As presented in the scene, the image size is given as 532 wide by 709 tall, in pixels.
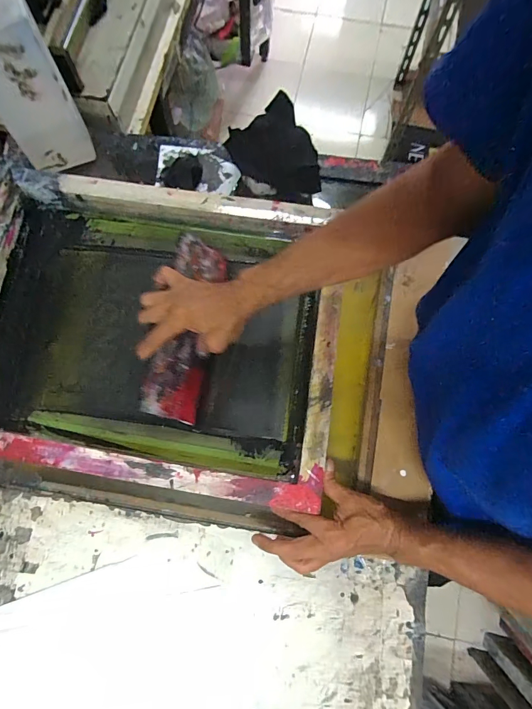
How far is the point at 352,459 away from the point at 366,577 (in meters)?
0.152

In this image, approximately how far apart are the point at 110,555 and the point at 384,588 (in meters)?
0.349

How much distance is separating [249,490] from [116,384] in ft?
0.754

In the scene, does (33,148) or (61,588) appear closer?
(61,588)

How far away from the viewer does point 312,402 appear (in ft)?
1.497

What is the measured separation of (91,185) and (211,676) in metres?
0.670

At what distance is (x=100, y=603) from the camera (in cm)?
41.6

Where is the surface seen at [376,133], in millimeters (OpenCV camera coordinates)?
(444, -894, 1637)

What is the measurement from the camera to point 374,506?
16.64 inches

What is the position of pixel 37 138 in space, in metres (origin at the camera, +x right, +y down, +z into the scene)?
(-0.325, -0.301, 0.524)

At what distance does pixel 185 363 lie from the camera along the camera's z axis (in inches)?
18.65

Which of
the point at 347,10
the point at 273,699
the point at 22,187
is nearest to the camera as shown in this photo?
the point at 273,699

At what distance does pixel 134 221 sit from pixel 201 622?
562mm

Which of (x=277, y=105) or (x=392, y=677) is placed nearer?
(x=392, y=677)

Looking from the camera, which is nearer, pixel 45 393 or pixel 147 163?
pixel 45 393

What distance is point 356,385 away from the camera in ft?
1.829

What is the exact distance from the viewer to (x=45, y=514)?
1.441 feet

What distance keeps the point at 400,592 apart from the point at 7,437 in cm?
52.6

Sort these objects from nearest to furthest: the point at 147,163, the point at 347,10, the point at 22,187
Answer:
the point at 22,187 < the point at 147,163 < the point at 347,10

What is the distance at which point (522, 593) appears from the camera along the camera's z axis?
1.121ft

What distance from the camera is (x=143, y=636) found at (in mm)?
413

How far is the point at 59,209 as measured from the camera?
553mm

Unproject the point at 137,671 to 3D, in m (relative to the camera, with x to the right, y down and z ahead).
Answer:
(-0.159, 0.393, 0.402)
